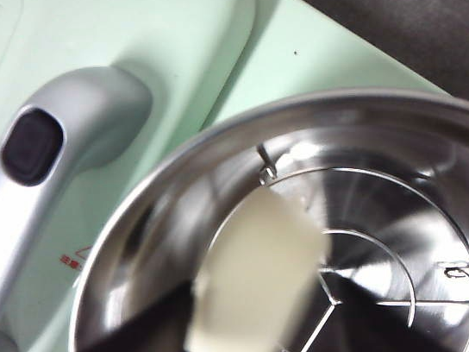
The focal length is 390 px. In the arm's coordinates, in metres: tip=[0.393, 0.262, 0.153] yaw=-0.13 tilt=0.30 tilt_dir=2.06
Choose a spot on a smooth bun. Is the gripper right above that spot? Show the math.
Smooth bun: at (254, 288)
Going straight down, the gripper lands at: (268, 293)
Offset right in the image ~ -0.003 m
Offset up in the image ~ 0.006 m
Image right, in the arm's axes = (cos(yaw), sin(yaw)) = (cos(-0.13), sin(-0.13)) = (0.992, -0.130)
Image up, in the arm's axes = (-sin(yaw), cos(yaw)) = (0.130, 0.992)
Move = offset right * image right + offset up * image up = -0.003 * (0.992, -0.130) + 0.006 * (0.130, 0.992) = (-0.002, 0.006) m
New position = tip + move = (0.393, 0.262) + (-0.002, 0.006) = (0.391, 0.268) m
Length of the move = sqrt((-0.002)**2 + 0.006**2) = 0.006 m
Lined up (within 0.02 m)? 0.006 < 0.02, so yes
